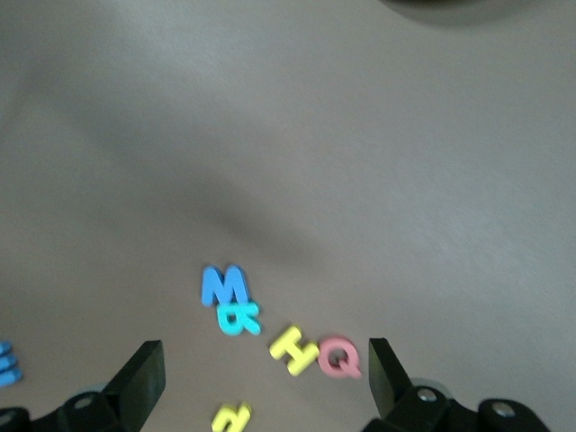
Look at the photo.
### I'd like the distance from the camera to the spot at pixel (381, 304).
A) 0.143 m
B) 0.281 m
B)

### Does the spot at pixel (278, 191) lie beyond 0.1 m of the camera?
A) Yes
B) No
A)

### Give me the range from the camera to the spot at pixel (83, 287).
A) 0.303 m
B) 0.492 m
A)

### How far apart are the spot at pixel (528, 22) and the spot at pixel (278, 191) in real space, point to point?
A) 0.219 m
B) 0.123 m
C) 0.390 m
A)

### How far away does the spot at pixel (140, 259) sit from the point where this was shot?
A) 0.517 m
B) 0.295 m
B)

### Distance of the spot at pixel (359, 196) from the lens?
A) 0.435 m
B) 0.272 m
B)

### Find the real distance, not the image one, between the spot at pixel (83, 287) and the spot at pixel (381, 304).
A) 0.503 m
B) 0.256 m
B)

